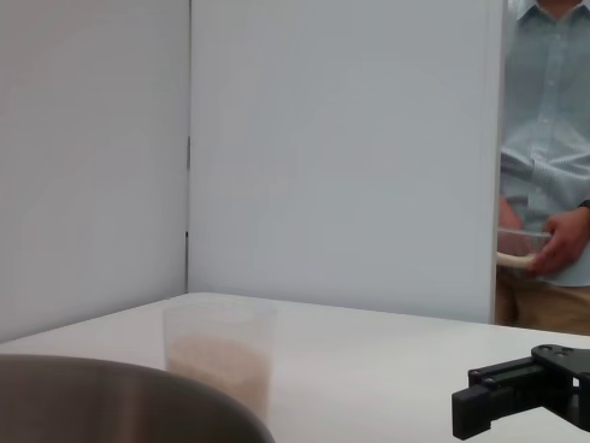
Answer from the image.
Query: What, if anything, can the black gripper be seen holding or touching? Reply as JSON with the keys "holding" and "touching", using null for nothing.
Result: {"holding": null, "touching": null}
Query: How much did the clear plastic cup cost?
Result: The photo gives no way to tell what the cup cost.
Query: Compute the norm of the vector from pixel (0,228) to the person seen at (583,119). Use a full sentence.
Result: As the crow flies, pixel (0,228) to the person seen at (583,119) is 111.1 cm.
Query: Between the cup seen at (218,354) and pixel (418,218), how much farther out is the latter? Use a full sentence.
Result: Along the optical axis, pixel (418,218) is offset behind the cup seen at (218,354) by 42.2 cm.
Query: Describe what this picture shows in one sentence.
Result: A clear cup with pale pinkish-beige contents stands on a white surface between white panels, with a rounded metallic rim in the lower left, part of a black gripper in the lower right, and a person in a light blue shirt holding a clear container in the background.
Query: Find the depth of the person seen at (583,119). Use a full sentence.
Result: Seen from the camera, the person seen at (583,119) lies at a depth of 140.2 cm.
Query: Camera-to-pixel (0,228) range? Use a full sentence.
Result: Relative to the camera, pixel (0,228) sits at a depth of 68.4 cm.
